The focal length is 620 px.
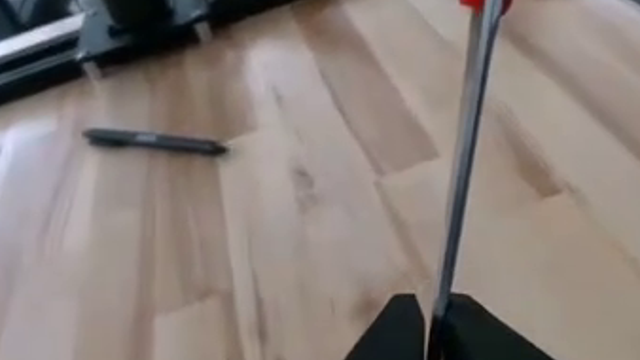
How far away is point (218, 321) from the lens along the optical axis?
12.35 inches

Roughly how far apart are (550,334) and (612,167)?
0.112 meters

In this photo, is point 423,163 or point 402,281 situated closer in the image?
point 402,281

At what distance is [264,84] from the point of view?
49.9cm

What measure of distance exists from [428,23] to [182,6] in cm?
24.5

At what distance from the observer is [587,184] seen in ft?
1.007

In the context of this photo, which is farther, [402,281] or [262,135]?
[262,135]

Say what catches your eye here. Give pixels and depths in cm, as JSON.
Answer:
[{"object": "black pen", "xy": [158, 143], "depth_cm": 46.2}]

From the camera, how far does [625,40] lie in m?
0.396

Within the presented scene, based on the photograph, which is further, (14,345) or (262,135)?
(262,135)

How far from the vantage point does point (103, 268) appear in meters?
0.376

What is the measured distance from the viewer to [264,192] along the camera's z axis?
1.271ft

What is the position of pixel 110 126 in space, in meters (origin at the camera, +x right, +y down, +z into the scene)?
(-0.166, -0.042, 0.519)

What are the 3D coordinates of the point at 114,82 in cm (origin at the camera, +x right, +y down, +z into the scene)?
(-18.4, -8.7, 58.6)

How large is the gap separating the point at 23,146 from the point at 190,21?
0.180 meters

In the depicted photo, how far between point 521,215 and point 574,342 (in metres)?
0.080

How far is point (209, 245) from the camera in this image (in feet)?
1.192

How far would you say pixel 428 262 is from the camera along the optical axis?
0.986 ft
